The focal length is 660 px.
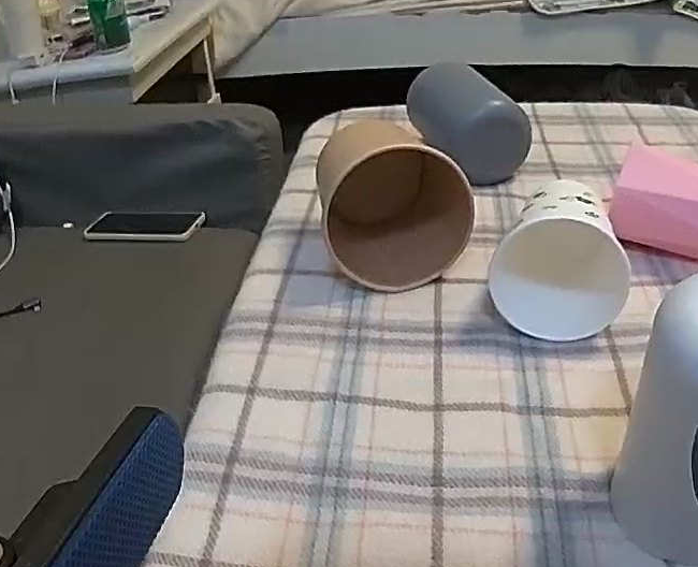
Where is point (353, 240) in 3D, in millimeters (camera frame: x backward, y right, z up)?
(-427, 3, 28)

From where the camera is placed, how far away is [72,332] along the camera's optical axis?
711 mm

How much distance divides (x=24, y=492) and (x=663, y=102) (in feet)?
5.649

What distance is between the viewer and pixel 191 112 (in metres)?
0.866

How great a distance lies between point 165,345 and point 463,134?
39.5 centimetres

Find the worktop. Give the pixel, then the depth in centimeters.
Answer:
(461, 519), 25.9 centimeters

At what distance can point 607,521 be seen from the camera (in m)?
0.246

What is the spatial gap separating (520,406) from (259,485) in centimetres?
12.7

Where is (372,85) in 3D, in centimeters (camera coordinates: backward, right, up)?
(-186.1, 6.0, 57.2)

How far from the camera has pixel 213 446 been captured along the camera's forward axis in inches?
11.95

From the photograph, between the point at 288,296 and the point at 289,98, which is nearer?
the point at 288,296

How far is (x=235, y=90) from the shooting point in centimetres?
178.5

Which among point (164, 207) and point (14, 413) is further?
point (164, 207)

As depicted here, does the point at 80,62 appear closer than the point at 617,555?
No

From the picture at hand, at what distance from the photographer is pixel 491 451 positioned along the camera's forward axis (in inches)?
11.30

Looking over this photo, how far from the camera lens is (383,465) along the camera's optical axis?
0.946ft

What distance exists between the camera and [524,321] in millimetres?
342

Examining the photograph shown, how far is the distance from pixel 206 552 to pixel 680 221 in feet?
1.039
